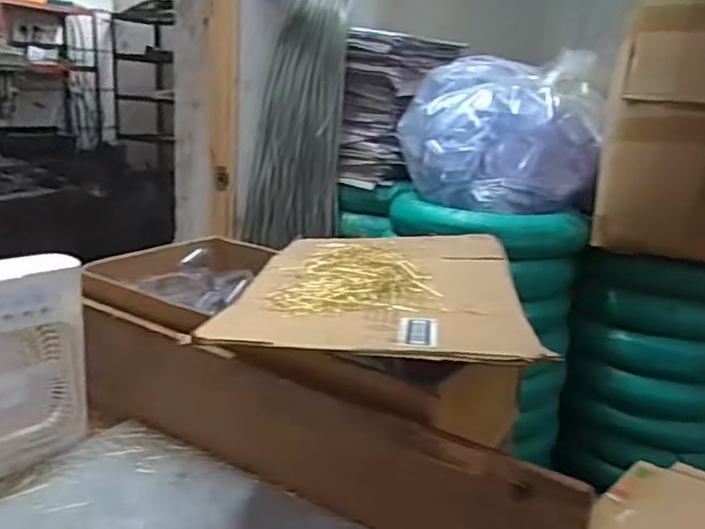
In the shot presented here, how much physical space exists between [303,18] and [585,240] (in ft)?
3.020

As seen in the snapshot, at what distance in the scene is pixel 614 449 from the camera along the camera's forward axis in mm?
1398

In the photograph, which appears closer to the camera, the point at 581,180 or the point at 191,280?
the point at 191,280

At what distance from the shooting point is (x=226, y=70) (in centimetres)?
160.3

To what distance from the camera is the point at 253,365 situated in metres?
0.786

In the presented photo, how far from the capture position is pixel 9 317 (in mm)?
759

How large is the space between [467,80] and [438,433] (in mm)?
1066

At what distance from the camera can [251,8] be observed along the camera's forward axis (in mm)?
1620

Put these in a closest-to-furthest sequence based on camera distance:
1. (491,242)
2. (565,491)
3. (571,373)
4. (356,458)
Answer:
(565,491)
(356,458)
(491,242)
(571,373)

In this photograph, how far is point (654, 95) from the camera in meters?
1.358

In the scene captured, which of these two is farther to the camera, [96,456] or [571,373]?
[571,373]

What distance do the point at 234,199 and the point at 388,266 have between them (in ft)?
3.044

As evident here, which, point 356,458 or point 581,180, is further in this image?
point 581,180

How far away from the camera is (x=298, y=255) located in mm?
1010

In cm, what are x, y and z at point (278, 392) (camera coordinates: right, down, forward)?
(-9.1, 15.6, 78.4)

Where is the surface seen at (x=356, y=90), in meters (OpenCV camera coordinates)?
(0.012, -0.469, 1.727)

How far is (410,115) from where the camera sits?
5.100 ft

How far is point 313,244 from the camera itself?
1.099m

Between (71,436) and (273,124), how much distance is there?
1.062 metres

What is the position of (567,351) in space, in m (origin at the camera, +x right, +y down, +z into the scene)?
(0.514, 0.206, 1.533)

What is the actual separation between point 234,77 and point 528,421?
113.5cm

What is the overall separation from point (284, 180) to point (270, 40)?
1.184ft

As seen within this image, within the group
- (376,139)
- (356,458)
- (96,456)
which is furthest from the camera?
(376,139)
